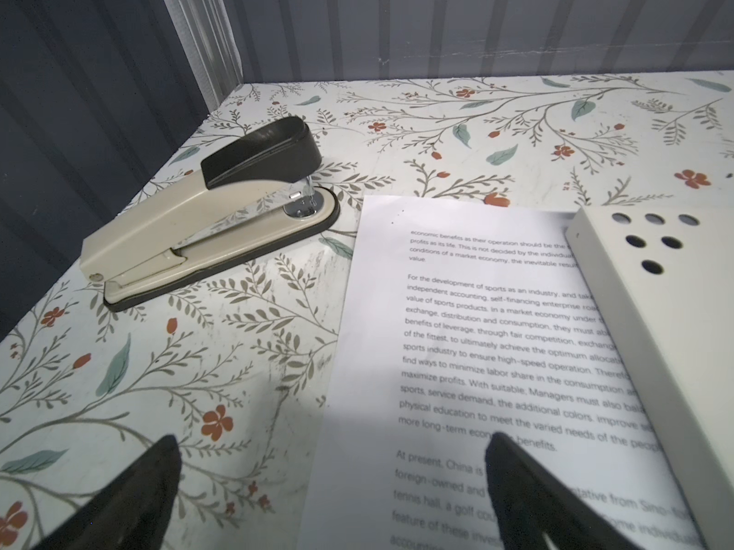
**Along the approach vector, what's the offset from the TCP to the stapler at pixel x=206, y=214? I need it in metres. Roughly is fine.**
0.11 m

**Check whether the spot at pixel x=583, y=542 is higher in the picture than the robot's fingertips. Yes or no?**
no

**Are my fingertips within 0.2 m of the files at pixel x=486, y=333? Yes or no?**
yes

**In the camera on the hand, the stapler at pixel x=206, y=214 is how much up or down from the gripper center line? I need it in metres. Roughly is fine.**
up: 0.04 m

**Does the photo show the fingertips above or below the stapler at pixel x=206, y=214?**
below

